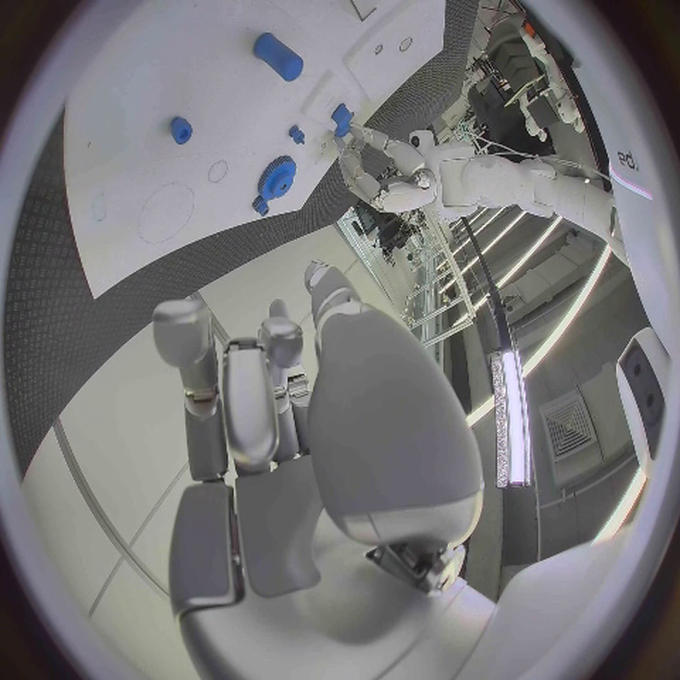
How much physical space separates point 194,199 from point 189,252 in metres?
0.09

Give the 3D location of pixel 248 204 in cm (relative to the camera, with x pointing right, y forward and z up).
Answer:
(-12.4, 23.7, 15.6)

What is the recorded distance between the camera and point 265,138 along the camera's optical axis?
0.528ft

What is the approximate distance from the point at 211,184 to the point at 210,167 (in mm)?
21

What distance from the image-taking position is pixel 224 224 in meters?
0.23

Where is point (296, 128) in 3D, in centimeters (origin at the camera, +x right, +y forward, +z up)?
(-4.5, 17.6, 20.4)

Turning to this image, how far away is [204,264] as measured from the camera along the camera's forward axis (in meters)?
0.26

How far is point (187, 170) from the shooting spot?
117 mm

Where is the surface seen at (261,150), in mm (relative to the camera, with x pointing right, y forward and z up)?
(-85, 173, 175)

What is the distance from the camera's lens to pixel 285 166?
21.2 centimetres

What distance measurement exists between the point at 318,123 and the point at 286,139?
0.167 ft

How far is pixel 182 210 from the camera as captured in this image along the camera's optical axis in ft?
0.47

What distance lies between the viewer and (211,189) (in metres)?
0.16

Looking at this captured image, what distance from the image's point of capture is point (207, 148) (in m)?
0.12

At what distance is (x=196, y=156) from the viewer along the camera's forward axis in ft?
0.37

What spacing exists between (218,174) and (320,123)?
0.15 metres

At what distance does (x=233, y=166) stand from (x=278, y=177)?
73 millimetres
